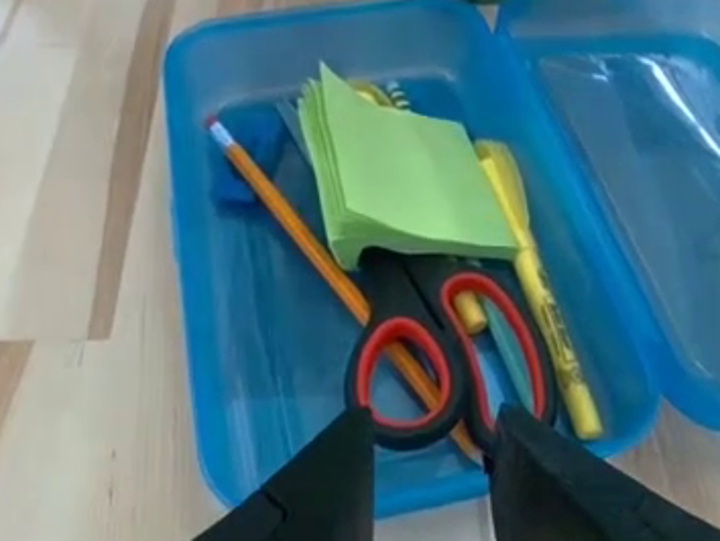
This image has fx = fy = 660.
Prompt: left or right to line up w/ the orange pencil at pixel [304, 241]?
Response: Left, that's it.

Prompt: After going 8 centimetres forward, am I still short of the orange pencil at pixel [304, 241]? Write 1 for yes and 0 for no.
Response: 1

